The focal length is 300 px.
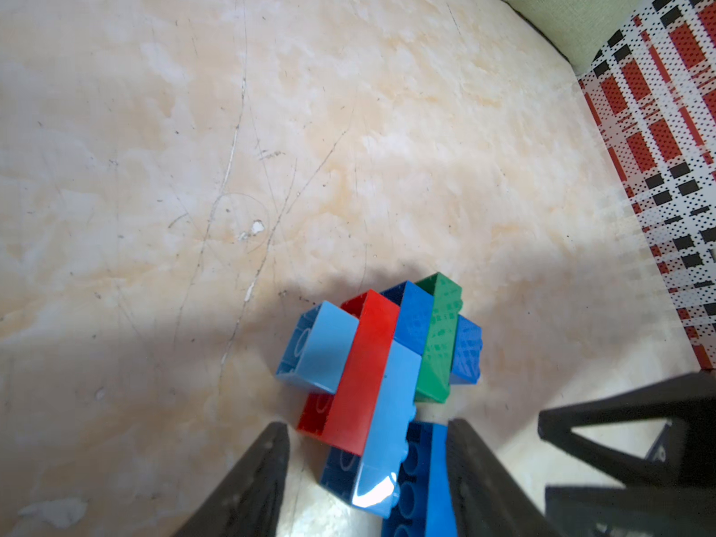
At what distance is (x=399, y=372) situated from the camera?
14.0 centimetres

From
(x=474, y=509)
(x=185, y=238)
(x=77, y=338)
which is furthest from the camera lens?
(x=185, y=238)

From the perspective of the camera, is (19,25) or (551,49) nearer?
(19,25)

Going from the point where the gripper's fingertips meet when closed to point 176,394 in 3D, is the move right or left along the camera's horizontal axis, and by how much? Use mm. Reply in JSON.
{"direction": "left", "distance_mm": 75}

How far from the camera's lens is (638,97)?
52.1cm

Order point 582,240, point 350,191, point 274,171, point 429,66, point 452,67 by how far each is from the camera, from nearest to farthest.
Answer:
point 274,171
point 350,191
point 429,66
point 452,67
point 582,240

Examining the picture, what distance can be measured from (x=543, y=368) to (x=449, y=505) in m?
0.159

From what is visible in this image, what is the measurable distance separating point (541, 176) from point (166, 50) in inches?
14.27

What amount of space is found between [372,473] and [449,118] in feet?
0.892

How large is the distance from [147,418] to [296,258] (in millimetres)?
88

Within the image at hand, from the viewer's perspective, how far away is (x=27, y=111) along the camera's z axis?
12.4cm

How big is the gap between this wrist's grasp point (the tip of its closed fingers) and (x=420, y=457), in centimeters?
6.3

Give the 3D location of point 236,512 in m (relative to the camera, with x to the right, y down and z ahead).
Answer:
(-0.025, 0.047, 0.063)

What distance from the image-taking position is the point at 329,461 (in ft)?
0.455

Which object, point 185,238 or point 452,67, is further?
point 452,67

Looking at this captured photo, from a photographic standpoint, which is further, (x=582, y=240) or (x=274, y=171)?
(x=582, y=240)

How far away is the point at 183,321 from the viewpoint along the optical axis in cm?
13.0

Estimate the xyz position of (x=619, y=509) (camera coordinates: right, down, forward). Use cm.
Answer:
(9.8, 8.4, 11.1)

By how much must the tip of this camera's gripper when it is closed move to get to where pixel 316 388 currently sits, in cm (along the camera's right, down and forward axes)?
(-2.0, -0.3, 2.9)

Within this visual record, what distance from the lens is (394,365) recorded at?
14.0 cm

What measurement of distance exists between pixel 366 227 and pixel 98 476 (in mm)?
158

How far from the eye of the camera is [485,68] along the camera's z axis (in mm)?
349

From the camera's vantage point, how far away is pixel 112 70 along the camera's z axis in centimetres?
14.4

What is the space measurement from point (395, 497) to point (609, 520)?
81mm

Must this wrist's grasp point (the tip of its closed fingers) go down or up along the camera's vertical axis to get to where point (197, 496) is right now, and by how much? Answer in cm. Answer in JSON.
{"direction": "down", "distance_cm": 3.2}

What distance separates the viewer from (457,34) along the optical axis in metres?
0.335

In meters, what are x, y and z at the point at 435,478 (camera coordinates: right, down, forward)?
(0.035, 0.088, 0.136)
